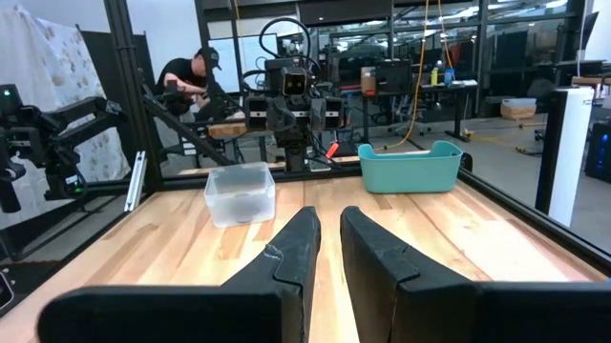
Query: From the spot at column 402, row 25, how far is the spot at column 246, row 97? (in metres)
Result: About 3.789 metres apart.
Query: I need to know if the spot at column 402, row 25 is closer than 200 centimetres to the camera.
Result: no
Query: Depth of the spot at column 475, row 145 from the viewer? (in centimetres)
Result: It's roughly 384.8 centimetres from the lens.
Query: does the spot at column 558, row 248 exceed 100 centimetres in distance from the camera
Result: no
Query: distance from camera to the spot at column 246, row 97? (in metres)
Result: I'd estimate 0.555 metres.
